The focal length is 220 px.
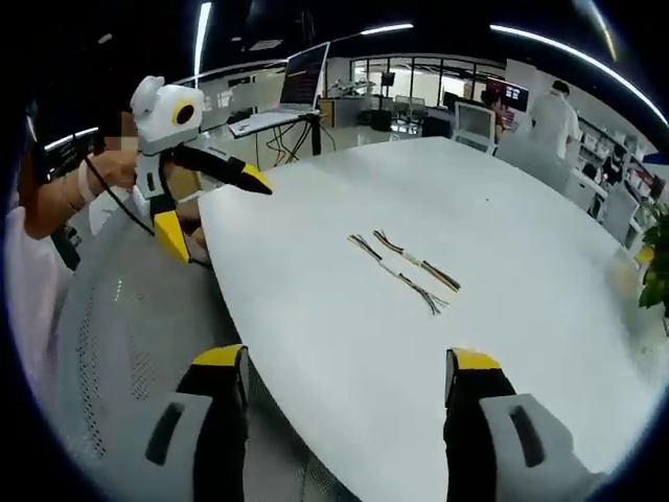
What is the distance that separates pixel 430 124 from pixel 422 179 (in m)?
4.497

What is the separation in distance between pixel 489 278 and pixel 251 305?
1.133 feet

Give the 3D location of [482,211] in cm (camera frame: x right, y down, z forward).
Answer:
(32.3, -9.8, 42.8)

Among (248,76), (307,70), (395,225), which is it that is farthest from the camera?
(248,76)

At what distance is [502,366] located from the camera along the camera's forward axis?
0.602 ft

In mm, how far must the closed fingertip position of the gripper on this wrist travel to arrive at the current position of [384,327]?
119

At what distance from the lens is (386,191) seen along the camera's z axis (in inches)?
18.96

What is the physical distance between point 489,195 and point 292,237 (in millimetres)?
530

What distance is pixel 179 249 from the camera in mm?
138

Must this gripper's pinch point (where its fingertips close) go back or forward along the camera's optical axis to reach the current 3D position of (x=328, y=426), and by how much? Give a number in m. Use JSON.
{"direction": "forward", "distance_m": 0.030}

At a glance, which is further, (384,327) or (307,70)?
(307,70)

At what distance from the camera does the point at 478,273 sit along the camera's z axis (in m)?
0.293

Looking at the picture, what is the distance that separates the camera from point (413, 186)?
1.662ft

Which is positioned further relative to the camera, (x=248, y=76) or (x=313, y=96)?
(x=248, y=76)

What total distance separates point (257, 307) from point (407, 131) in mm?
5463

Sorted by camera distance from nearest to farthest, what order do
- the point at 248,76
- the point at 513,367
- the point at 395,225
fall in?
the point at 513,367 < the point at 395,225 < the point at 248,76

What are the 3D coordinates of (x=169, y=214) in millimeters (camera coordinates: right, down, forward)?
(-149, -34, 146)

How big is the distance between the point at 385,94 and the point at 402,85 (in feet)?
2.302

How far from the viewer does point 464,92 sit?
3935 millimetres

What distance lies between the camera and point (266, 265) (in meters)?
0.315

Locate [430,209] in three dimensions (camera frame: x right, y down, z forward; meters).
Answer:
(0.183, -0.093, 0.427)

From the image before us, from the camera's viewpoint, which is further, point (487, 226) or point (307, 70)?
point (307, 70)

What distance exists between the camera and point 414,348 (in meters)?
0.216

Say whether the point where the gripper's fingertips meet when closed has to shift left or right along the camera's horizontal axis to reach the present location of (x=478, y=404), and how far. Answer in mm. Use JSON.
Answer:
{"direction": "right", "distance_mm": 38}

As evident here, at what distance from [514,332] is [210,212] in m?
0.612

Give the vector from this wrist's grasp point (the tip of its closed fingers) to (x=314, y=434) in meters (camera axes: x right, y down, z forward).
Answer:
(-0.037, 0.109, 0.023)

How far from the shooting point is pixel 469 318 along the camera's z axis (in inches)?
9.35
